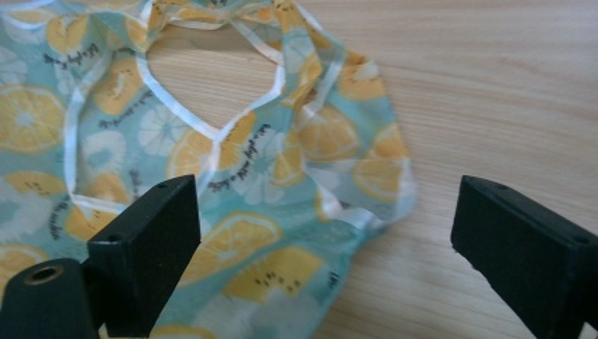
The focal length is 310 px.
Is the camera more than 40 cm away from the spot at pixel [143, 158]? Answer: Nope.
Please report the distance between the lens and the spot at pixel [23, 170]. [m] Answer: 0.213 m.
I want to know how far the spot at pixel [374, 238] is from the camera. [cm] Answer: 14.7 cm.
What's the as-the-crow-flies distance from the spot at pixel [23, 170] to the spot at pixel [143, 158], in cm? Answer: 9.4 cm.
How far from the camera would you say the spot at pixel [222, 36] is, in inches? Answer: 8.7 in.
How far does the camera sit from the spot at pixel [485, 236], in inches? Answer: 3.2 in.
